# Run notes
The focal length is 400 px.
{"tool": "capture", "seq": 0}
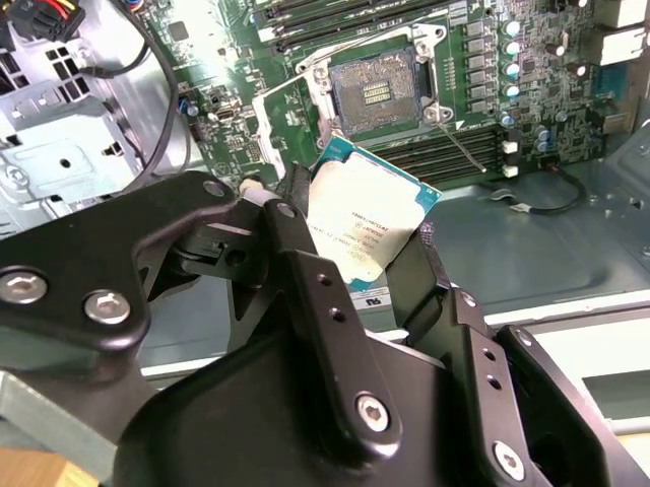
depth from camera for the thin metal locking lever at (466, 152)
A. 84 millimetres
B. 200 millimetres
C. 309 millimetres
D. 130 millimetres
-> C. 309 millimetres
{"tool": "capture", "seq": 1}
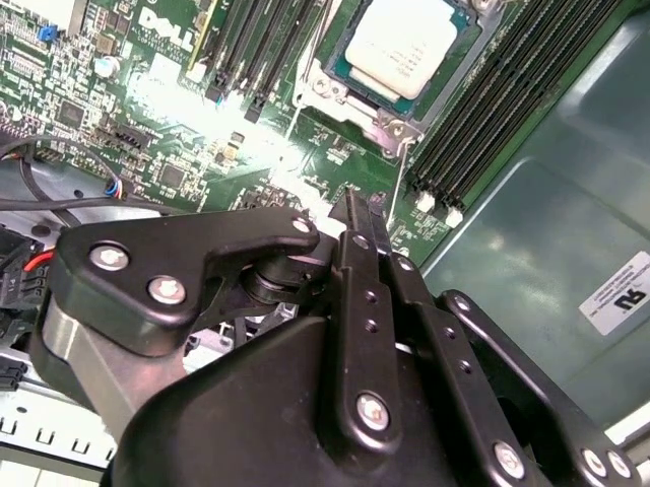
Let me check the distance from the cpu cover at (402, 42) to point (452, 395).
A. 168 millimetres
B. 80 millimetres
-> A. 168 millimetres
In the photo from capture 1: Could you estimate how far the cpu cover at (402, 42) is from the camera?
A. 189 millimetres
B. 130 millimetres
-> A. 189 millimetres
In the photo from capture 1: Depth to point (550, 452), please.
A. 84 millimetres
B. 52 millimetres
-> A. 84 millimetres
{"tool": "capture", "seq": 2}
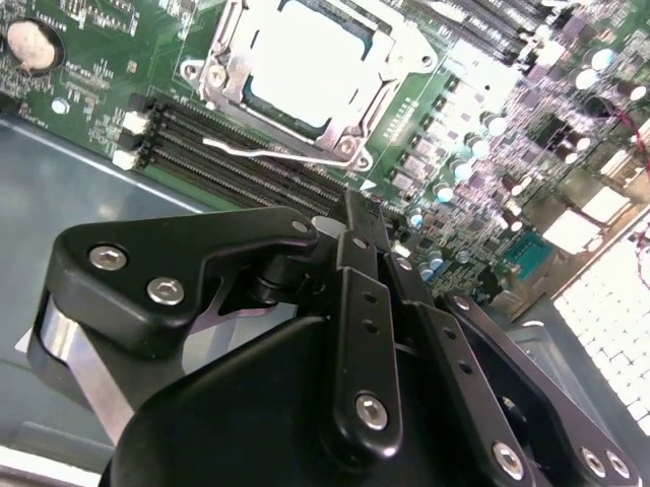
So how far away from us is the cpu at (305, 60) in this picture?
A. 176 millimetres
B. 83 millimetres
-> A. 176 millimetres
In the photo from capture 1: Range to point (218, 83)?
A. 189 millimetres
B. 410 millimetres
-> A. 189 millimetres
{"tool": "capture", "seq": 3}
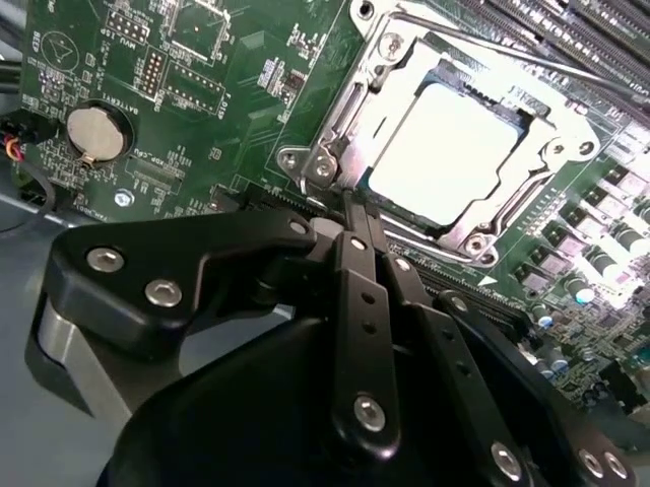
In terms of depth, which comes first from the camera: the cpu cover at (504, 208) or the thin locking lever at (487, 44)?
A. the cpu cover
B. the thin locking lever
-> B. the thin locking lever
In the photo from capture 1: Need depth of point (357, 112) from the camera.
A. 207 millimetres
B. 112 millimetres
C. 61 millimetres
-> A. 207 millimetres
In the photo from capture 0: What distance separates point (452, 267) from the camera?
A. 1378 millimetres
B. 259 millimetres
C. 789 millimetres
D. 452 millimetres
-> B. 259 millimetres
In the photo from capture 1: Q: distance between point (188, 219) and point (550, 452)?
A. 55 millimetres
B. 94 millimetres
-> B. 94 millimetres
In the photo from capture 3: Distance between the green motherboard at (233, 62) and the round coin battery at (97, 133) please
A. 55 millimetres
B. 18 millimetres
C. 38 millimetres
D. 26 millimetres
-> A. 55 millimetres
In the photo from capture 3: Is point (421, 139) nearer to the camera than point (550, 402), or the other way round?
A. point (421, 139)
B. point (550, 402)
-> B. point (550, 402)
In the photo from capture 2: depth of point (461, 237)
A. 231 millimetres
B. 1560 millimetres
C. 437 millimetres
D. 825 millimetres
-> A. 231 millimetres
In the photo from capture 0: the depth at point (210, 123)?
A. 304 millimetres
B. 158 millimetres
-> A. 304 millimetres
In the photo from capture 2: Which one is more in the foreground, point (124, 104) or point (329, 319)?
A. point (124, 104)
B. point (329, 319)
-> B. point (329, 319)
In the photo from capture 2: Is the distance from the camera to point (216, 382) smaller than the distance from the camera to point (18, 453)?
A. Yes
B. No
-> A. Yes
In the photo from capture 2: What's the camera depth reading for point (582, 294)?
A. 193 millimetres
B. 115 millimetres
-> A. 193 millimetres
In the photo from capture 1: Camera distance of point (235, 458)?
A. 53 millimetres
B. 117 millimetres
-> A. 53 millimetres
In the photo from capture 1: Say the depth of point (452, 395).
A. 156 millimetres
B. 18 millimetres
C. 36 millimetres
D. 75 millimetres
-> D. 75 millimetres
